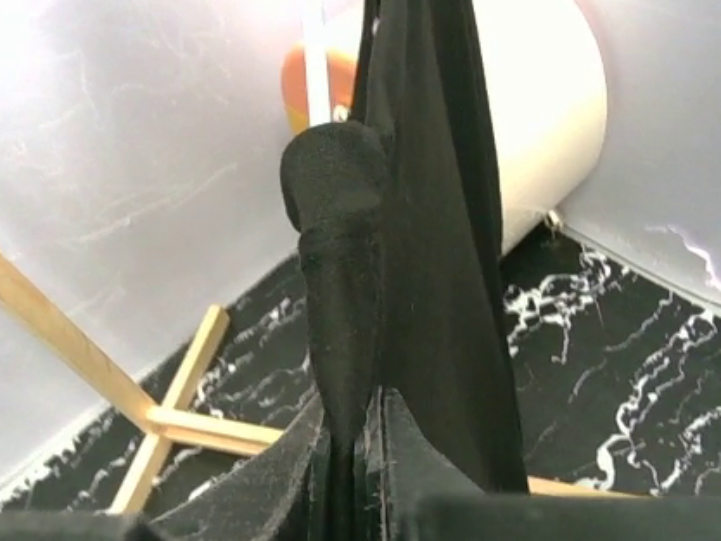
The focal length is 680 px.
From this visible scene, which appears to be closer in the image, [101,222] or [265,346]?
[101,222]

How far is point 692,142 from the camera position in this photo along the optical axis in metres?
0.523

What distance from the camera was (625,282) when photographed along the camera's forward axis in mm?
619

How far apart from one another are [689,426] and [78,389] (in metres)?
0.569

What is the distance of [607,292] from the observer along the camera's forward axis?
2.020 feet

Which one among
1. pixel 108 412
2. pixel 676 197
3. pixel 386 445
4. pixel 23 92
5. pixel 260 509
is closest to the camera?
pixel 260 509

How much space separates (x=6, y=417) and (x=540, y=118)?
0.555m

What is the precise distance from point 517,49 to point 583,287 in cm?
23.6

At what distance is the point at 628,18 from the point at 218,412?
1.561ft

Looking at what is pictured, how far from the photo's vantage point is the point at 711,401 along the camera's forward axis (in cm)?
52.7

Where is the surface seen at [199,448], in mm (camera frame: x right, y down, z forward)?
(-146, 162, 614)

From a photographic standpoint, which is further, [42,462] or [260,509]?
[42,462]

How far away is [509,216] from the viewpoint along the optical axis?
53.4cm

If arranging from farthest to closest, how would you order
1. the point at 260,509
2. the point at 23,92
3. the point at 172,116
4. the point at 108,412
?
the point at 108,412 → the point at 172,116 → the point at 23,92 → the point at 260,509

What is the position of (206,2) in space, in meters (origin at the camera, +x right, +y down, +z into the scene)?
(-0.126, -0.219, 0.581)

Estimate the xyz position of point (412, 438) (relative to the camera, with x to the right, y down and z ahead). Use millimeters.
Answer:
(9, 27, 109)

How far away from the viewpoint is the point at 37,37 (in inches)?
20.16

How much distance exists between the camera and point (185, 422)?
1.909ft

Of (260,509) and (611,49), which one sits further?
(611,49)

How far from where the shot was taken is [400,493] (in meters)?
0.085

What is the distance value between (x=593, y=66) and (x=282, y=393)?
1.264 ft

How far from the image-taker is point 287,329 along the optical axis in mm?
677

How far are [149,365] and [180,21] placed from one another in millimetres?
332
